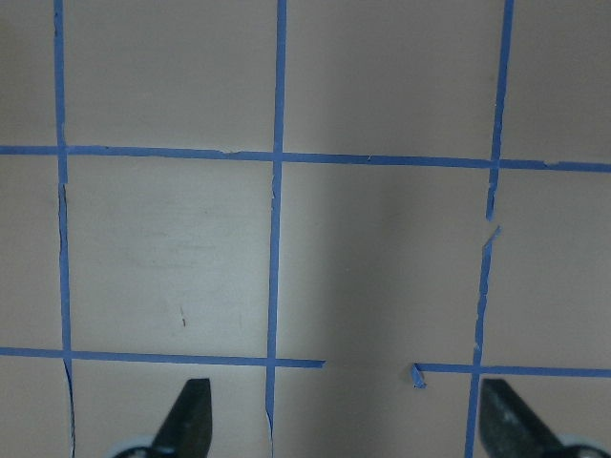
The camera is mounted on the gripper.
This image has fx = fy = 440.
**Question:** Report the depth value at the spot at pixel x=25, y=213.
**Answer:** 50.0 cm

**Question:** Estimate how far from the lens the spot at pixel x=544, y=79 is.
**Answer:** 47.8 cm

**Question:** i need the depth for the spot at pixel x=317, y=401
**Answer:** 52.4 cm

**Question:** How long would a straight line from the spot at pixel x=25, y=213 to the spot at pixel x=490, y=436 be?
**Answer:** 52.9 cm

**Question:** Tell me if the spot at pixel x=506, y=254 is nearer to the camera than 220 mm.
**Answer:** Nope

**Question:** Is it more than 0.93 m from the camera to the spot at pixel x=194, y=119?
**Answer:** Nope

